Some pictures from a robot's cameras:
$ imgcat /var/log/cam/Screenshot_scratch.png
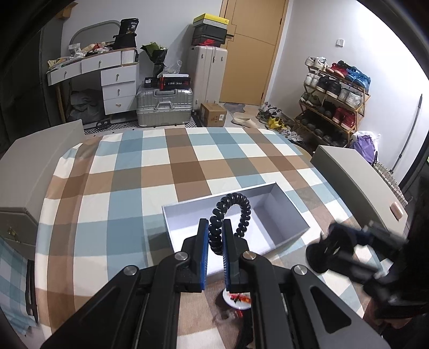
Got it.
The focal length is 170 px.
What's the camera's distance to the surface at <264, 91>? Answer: about 2.09 m
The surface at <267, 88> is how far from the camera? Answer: about 2.05 m
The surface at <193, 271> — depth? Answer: about 0.07 m
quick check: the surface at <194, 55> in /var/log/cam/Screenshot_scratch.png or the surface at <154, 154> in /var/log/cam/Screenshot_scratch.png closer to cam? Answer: the surface at <154, 154> in /var/log/cam/Screenshot_scratch.png
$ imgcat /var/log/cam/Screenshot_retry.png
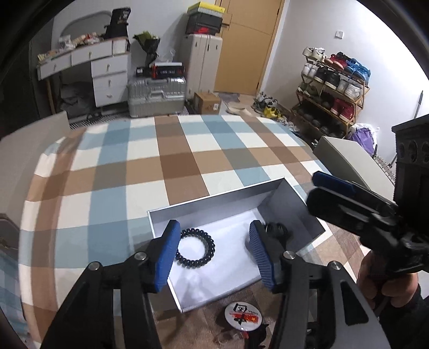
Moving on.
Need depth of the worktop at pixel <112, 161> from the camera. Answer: about 0.27 m
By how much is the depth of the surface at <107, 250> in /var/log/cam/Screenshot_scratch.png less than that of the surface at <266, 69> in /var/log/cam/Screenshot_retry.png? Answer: 1.65 m
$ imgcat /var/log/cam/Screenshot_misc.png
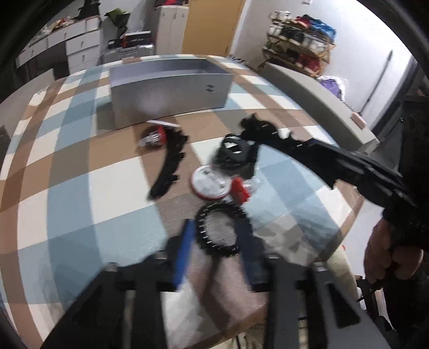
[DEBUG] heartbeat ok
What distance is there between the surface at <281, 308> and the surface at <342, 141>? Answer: about 0.44 m
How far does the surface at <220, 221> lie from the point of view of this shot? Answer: about 0.15 m
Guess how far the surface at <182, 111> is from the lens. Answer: about 0.23 m
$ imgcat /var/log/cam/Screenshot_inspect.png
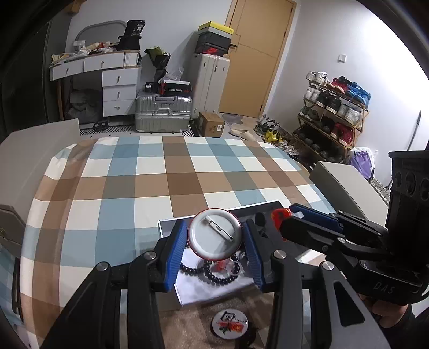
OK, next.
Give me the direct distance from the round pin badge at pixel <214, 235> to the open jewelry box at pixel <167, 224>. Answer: about 0.08 m
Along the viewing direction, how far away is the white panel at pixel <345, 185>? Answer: about 0.39 m
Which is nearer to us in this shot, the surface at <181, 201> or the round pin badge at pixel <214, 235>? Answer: the round pin badge at pixel <214, 235>
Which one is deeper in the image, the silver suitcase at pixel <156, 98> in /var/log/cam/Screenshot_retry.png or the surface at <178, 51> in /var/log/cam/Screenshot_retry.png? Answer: the surface at <178, 51> in /var/log/cam/Screenshot_retry.png
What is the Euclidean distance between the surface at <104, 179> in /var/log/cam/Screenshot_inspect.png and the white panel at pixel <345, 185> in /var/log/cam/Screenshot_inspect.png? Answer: about 0.64 m
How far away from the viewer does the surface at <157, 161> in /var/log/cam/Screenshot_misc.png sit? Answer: about 0.17 m
